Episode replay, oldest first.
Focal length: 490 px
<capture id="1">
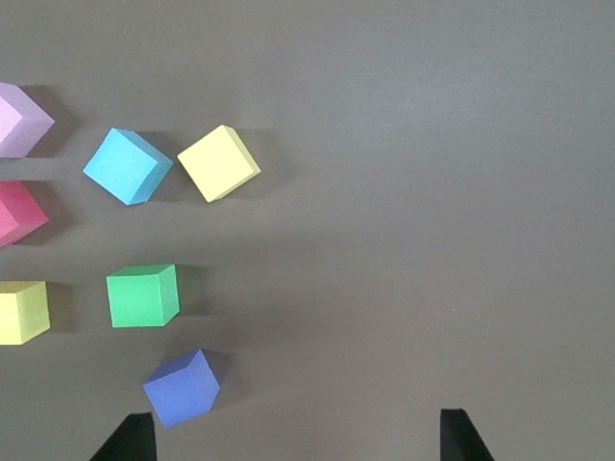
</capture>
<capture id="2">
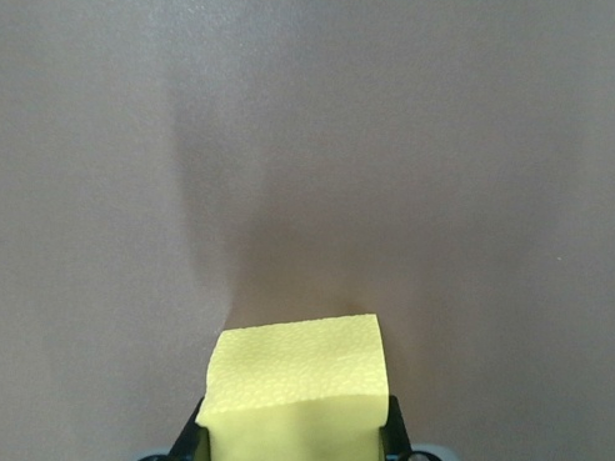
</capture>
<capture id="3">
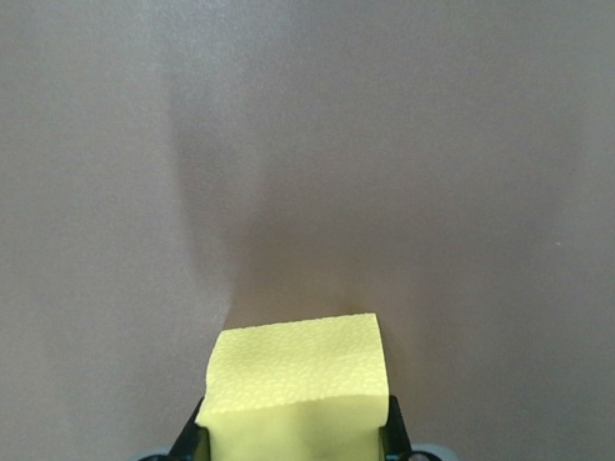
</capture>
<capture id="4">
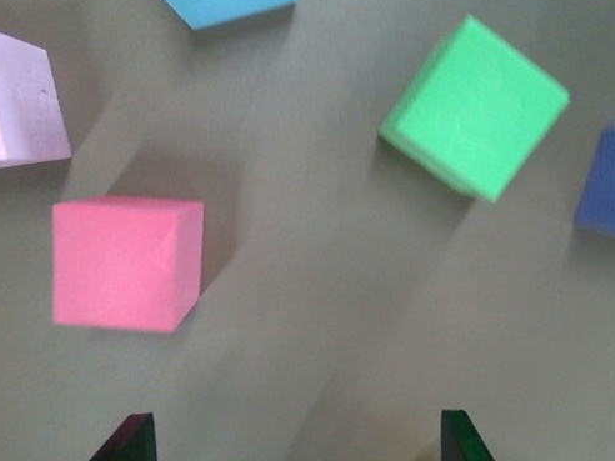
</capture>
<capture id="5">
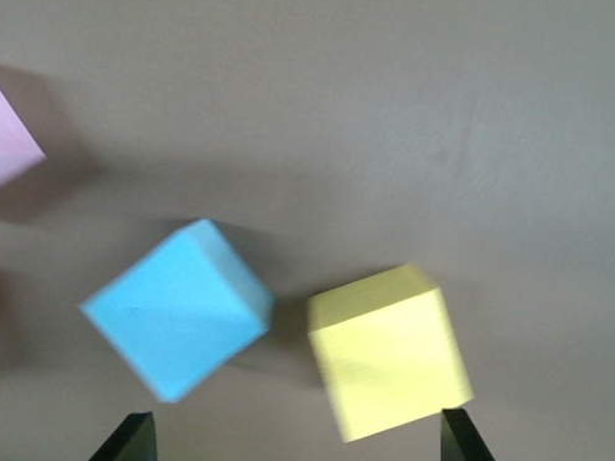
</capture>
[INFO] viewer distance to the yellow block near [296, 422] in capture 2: 13 cm
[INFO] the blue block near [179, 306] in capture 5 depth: 23 cm
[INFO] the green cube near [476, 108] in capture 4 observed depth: 22 cm
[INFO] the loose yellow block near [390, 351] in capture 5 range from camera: 23 cm
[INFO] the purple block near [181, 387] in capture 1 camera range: 57 cm
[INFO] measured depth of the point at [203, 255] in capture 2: 18 cm
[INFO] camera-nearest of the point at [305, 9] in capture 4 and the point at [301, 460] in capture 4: The point at [305, 9] in capture 4
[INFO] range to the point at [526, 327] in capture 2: 19 cm
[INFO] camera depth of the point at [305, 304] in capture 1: 61 cm
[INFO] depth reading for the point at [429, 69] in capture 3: 17 cm
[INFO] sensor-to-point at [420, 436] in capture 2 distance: 20 cm
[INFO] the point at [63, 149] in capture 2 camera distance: 18 cm
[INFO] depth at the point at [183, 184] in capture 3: 18 cm
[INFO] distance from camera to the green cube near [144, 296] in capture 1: 55 cm
